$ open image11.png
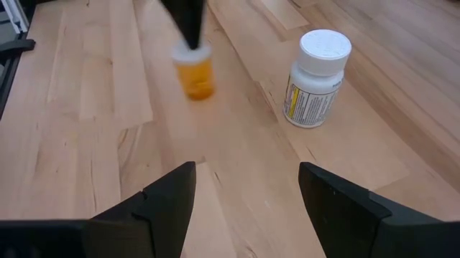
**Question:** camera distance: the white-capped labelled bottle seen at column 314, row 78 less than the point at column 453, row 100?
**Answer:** Yes

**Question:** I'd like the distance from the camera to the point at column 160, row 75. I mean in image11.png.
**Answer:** The depth of the point at column 160, row 75 is 33.2cm.

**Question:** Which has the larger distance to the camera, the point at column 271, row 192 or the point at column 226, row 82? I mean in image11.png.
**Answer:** Looking at the point at column 271, row 192 and the point at column 226, row 82, the one further back is the point at column 226, row 82.

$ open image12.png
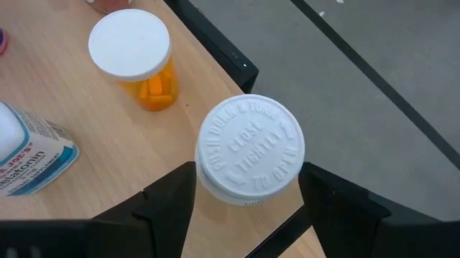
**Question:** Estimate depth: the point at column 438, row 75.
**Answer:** Along the camera's viewing axis, the point at column 438, row 75 is 132.8cm out.

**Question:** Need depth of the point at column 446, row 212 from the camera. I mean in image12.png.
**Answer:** The depth of the point at column 446, row 212 is 111.4cm.

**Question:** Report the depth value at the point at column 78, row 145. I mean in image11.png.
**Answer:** The distance from the camera to the point at column 78, row 145 is 27.2cm.

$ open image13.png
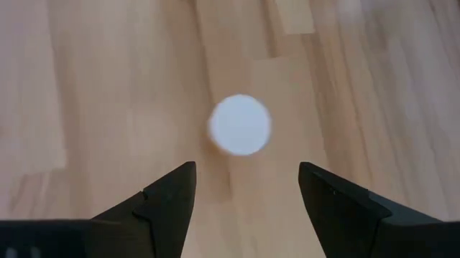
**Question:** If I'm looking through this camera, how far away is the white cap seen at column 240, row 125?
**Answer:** Looking through the camera, the white cap seen at column 240, row 125 is about 17.0cm away.

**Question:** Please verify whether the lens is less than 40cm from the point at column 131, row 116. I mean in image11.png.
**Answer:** Yes

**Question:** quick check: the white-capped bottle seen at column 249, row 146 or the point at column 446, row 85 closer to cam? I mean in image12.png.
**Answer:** In the comparison between the white-capped bottle seen at column 249, row 146 and the point at column 446, row 85, the closer to the camera is the white-capped bottle seen at column 249, row 146.

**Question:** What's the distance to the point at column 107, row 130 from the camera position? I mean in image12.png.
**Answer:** The estimated depth of the point at column 107, row 130 from the camera is 18.7cm.

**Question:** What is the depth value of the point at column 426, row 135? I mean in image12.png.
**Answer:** The point at column 426, row 135 is at a depth of 122.1cm.

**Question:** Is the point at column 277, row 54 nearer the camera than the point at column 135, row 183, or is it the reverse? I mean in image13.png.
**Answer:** Comparing the point at column 277, row 54 with the point at column 135, row 183, the nearer to the camera is the point at column 135, row 183.

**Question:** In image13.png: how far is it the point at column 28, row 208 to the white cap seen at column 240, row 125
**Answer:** The estimated distance from the white cap seen at column 240, row 125 to the point at column 28, row 208 is 18.9cm.

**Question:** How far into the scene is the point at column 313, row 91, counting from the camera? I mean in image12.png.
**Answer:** The picture puts the point at column 313, row 91 at a depth of 124.4cm.

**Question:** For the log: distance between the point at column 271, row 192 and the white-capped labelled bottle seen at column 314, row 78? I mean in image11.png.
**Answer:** Going straight from the point at column 271, row 192 to the white-capped labelled bottle seen at column 314, row 78 covers 11.4cm.

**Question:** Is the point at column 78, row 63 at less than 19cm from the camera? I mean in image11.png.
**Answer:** No

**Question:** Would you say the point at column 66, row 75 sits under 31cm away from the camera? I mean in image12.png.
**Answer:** Yes

